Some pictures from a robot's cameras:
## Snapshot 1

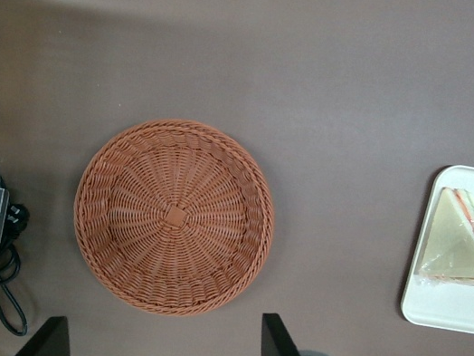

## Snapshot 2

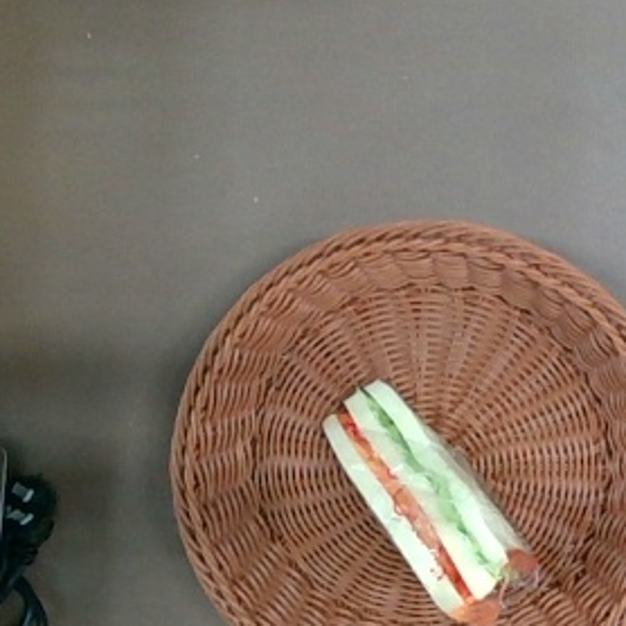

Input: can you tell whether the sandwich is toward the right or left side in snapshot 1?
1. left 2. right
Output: 2. right
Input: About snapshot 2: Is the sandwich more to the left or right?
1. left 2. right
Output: 2. right
